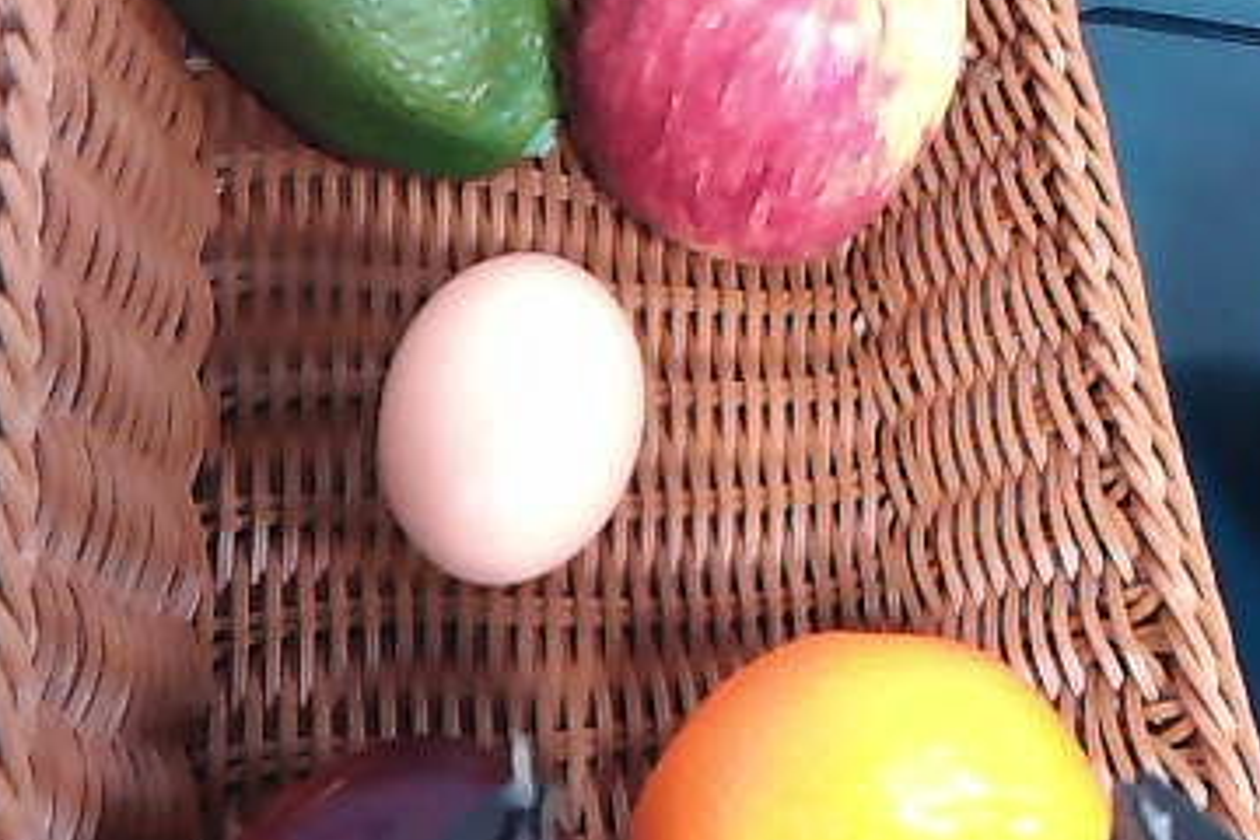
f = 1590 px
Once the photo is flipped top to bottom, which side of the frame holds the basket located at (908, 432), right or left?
right
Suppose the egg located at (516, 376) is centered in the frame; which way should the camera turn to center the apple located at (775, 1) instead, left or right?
right
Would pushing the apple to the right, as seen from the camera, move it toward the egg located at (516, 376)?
no
